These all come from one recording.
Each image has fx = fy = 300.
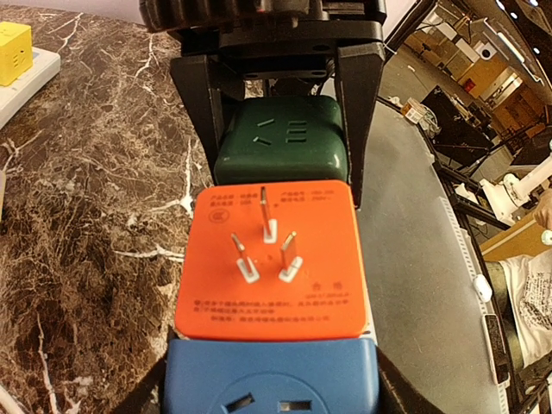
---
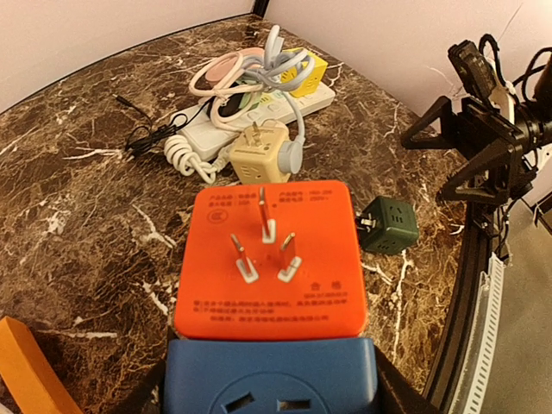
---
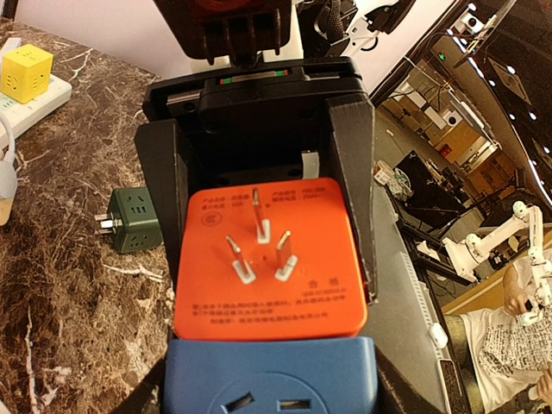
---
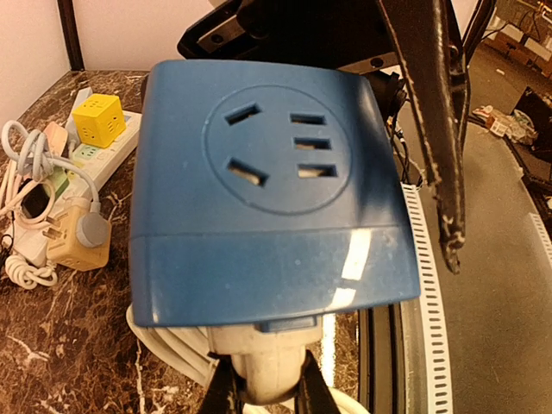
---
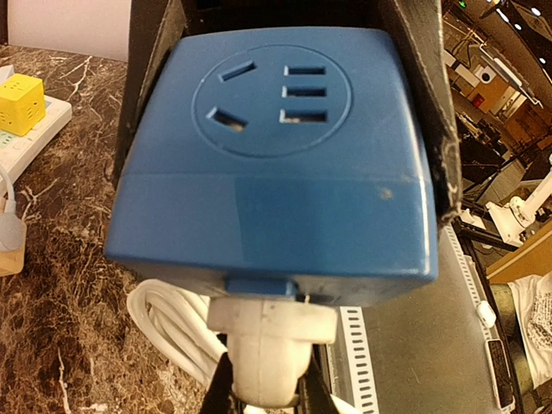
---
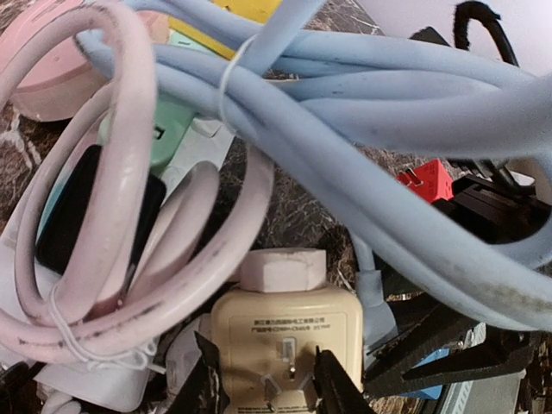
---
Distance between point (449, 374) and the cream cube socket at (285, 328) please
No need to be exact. Roughly 75 mm in a straight line.
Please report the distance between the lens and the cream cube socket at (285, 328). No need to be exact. Somewhere near 95 mm.
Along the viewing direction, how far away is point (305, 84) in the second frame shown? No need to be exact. About 441 mm from the camera.
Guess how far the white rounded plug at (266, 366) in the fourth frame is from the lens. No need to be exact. Estimated at 67 mm.
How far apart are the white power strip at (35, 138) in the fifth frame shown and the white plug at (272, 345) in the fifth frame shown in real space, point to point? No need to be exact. It comes to 421 mm.
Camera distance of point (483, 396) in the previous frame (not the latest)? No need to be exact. Maybe 364 mm.
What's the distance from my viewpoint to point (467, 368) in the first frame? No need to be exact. Point (467, 368) in the first frame sits about 374 mm away.
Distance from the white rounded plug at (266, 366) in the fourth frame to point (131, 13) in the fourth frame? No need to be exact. Somewhere around 811 mm.
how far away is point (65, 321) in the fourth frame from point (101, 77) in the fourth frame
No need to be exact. Roughly 581 mm in a straight line.
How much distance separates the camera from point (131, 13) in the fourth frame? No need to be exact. It's roughly 577 mm from the lens.
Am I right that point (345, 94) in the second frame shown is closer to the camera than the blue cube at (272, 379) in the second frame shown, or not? Nope
